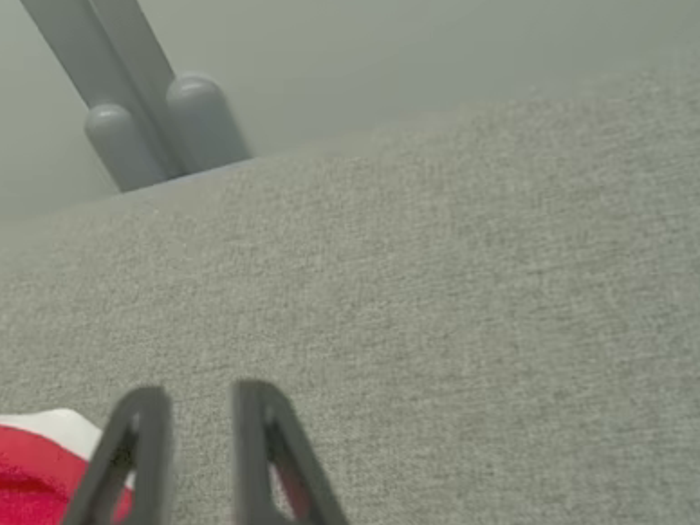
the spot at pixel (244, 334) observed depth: 26.0 cm
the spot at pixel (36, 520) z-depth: 18.5 cm
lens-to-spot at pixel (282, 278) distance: 27.6 cm
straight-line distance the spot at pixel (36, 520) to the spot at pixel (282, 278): 11.4 cm
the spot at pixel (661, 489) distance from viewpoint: 19.4 cm
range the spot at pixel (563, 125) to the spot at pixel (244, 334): 12.1 cm
